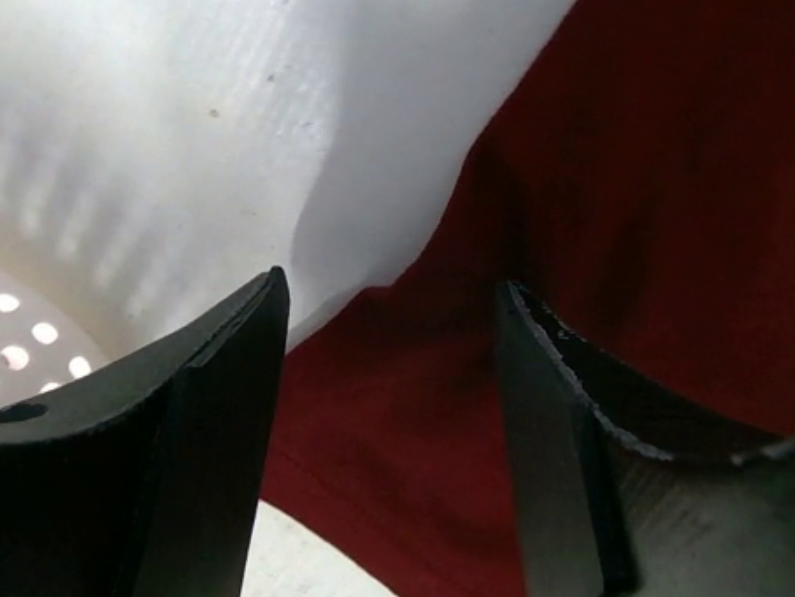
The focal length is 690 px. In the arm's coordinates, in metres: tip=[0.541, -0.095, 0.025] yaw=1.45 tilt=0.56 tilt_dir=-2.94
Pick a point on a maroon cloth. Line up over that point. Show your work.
Maroon cloth: pixel (736, 137)
Where the gripper would land: (396, 281)
Offset right in the picture ≈ 0.066 m
Offset up in the picture ≈ 0.036 m
Picture right, in the arm's axes = (cos(yaw), sin(yaw)) = (cos(1.45), sin(1.45)) = (0.121, 0.993)
Picture up, in the arm's axes = (-sin(yaw), cos(yaw)) = (-0.993, 0.121)
Move = offset right × picture right + offset up × picture up = 0.066 × (0.121, 0.993) + 0.036 × (-0.993, 0.121) = (-0.028, 0.070) m
New position = tip + move = (0.541, -0.095) + (-0.028, 0.070) = (0.513, -0.025) m
Length of the move = √((-0.028)² + 0.070²) = 0.075 m
Already lined up (within 0.02 m)? 0.075 ≥ 0.02, so no
